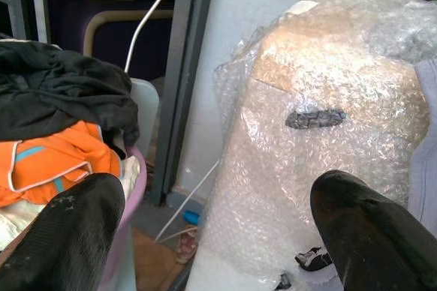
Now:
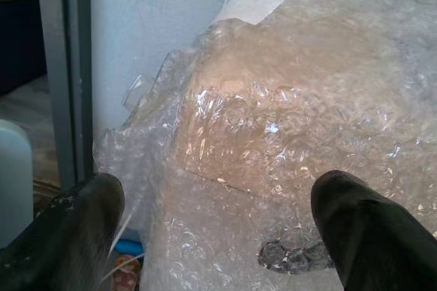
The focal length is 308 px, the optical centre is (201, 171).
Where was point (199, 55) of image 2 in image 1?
[270, 27]
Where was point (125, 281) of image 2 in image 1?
[189, 244]
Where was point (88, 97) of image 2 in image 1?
[191, 89]
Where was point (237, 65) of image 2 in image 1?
[286, 30]
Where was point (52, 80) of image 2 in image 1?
[168, 73]
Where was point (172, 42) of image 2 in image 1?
hidden
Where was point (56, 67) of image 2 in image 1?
[173, 63]
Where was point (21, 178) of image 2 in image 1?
[149, 118]
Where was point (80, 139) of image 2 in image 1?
[178, 121]
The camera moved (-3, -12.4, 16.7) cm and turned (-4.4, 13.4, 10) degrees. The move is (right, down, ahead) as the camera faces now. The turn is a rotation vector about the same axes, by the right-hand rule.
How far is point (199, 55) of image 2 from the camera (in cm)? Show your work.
In image 1: (270, 27)
Lens distortion: small
Corrected for the turn = (270, 27) rotated by (4.4, -13.4, -10) degrees = (170, -4)
Parallax in y = -4 - 55 = -59 px
Pixels from centre = -4 - 171 = -175 px
Depth = (focal length * move down - pixels from centre * move ahead) / parallax = (308 * (-12.4) - (-175) * 16.7) / (-59) = (-3819.2 - (-2922.5)) / (-59) = -896.7 / (-59) = 15.2 cm
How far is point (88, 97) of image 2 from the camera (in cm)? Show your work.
In image 1: (191, 89)
Lens distortion: small
Corrected for the turn = (191, 89) rotated by (4.4, -13.4, -10) degrees = (99, 69)
Parallax in y = 69 - 97 = -28 px
Pixels from centre = 69 - 171 = -102 px
Depth = (focal length * move down - pixels from centre * move ahead) / parallax = (308 * (-12.4) - (-102) * 16.7) / (-28) = (-3819.2 - (-1703.4)) / (-28) = -2115.8 / (-28) = 75.6 cm
